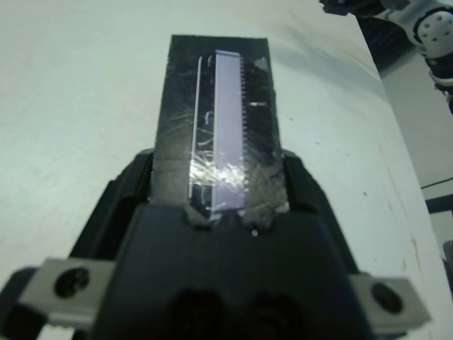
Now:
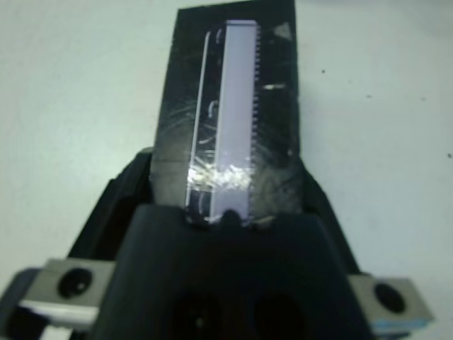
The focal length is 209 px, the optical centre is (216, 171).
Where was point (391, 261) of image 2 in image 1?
hidden
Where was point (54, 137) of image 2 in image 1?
[115, 96]
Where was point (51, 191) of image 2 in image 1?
[106, 126]
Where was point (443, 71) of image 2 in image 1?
[349, 141]
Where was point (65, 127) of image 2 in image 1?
[125, 93]
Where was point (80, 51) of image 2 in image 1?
[143, 56]
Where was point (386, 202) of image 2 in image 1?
hidden
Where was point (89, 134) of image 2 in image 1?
[140, 103]
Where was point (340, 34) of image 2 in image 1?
[294, 105]
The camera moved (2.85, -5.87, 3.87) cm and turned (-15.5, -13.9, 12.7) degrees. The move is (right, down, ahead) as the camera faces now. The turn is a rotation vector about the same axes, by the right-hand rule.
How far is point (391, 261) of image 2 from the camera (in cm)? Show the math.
In image 1: hidden, so can't triangulate
Depth: about 10.0 cm
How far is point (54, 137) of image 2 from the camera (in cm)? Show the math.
In image 1: (115, 96)
Lens distortion: small
With the camera's turn undone = (115, 96) rotated by (15.5, 13.9, -12.7) degrees = (143, 56)
Disparity in x = 143 - 54 = 89 px
Pixels from centre = 143 - 216 = -73 px
Depth = (focal length * move right - pixels from centre * move ahead) / disparity = (209 * 2.85 - (-73) * 3.87) / 89 = (595.65 - (-282.51)) / 89 = 878.16 / 89 = 9.9 cm
